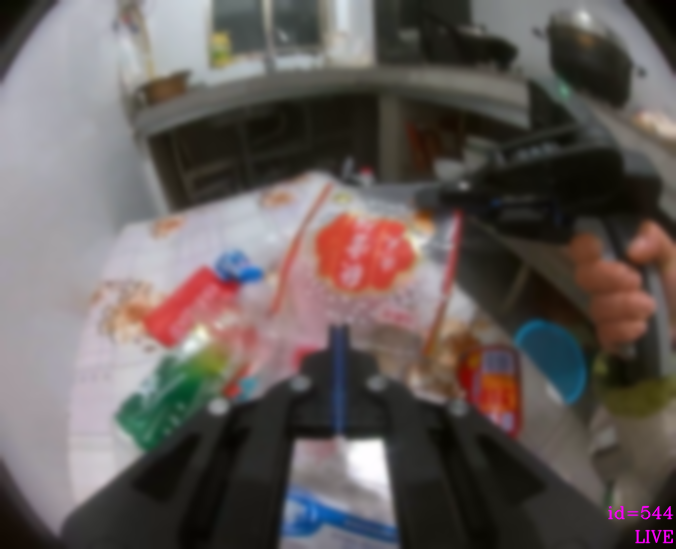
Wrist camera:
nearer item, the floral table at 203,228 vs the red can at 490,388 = the red can
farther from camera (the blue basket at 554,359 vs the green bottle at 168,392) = the blue basket
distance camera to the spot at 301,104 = 44.1in
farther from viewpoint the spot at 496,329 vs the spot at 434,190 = the spot at 496,329
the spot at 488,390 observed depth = 6.1in
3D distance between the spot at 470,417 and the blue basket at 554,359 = 31.1in
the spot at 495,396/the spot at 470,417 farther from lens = the spot at 495,396
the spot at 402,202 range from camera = 7.7in
